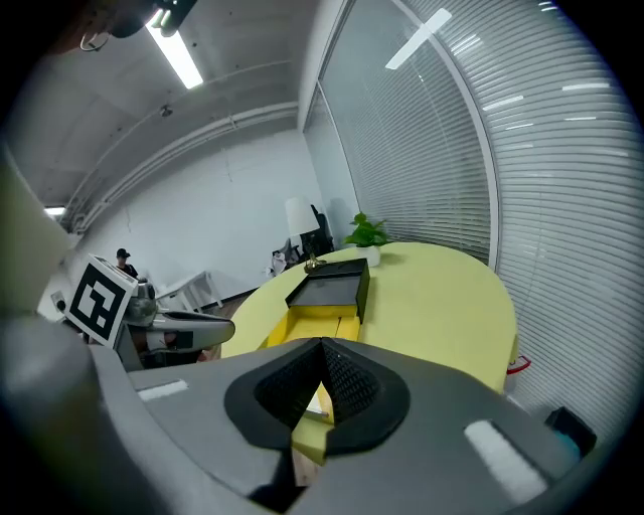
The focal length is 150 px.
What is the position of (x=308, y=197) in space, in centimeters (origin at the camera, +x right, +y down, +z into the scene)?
(-22.9, -102.8, 240.7)

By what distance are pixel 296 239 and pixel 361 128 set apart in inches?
75.78

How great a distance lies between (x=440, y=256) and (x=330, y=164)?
1541 mm

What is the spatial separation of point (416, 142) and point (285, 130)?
2460mm

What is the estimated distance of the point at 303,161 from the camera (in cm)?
225.2

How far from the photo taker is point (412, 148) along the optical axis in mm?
605

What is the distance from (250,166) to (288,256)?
5.363ft

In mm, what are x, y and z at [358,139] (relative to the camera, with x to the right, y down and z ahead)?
(275, -908, 954)

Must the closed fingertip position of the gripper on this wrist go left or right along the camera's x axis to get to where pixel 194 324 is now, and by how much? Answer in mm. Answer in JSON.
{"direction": "left", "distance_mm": 132}

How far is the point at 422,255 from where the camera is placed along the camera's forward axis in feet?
1.946

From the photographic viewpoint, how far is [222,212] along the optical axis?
2.196m

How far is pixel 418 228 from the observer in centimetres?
79.4

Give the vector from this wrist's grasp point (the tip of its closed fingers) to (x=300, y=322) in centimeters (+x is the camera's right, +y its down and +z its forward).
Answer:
(-5.3, 12.1, 29.3)

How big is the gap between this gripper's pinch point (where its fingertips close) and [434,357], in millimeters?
254

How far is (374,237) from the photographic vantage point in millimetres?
586

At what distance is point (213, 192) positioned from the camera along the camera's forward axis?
2087 mm

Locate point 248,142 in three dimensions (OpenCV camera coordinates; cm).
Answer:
(-123.3, -195.4, 200.8)

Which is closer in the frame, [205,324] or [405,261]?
[205,324]

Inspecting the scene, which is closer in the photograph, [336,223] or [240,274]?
[336,223]

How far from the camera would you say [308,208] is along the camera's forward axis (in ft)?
2.256

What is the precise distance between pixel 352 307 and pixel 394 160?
0.880m

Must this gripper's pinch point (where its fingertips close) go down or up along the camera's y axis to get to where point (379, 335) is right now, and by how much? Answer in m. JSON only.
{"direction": "down", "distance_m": 0.110}

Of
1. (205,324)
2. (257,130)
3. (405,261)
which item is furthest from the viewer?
(257,130)

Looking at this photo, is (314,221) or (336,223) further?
(336,223)

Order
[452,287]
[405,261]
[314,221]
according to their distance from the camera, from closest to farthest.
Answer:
[452,287]
[405,261]
[314,221]

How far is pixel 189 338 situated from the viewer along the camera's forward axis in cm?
11.6

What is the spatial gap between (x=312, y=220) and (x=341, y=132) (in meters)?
1.043
